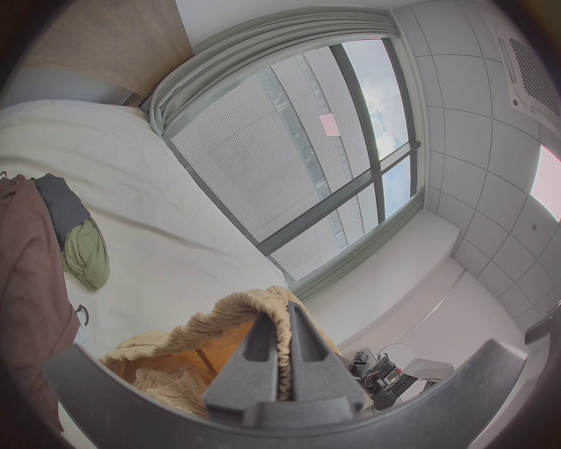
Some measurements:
[INFO] camera depth of the spot at pixel column 252, row 225: 1.48 m.
[INFO] the spot at pixel column 381, row 232 depth from viewpoint: 1.88 m.
[INFO] deeper of the spot at pixel column 282, row 140 and the spot at pixel column 344, row 269: The spot at pixel column 344, row 269.
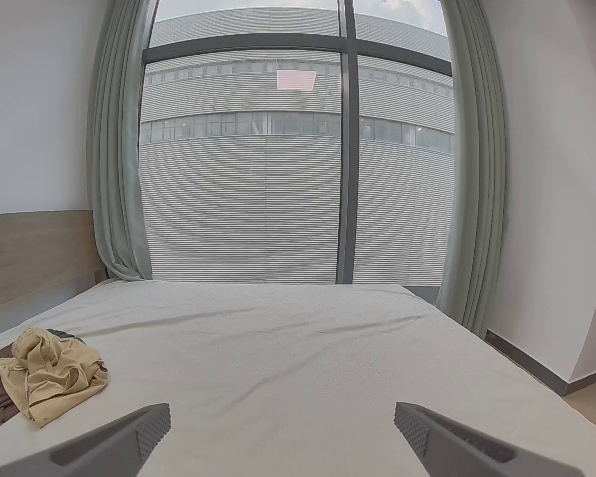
[INFO] camera depth of the spot at pixel column 336, row 115: 1.59 m.
[INFO] the spot at pixel column 374, row 125 depth from viewpoint: 1.50 m.
[INFO] deeper of the spot at pixel column 396, row 473 and the spot at pixel column 195, row 361: The spot at pixel column 195, row 361.
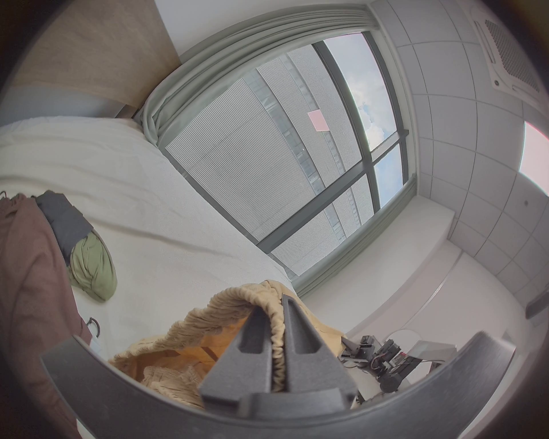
[INFO] camera depth of the spot at pixel column 292, row 143: 1.22 m.
[INFO] the spot at pixel column 199, row 212 depth from viewpoint: 0.83 m.
[INFO] deeper of the spot at pixel column 381, row 160 and the spot at pixel column 145, row 196: The spot at pixel column 381, row 160.
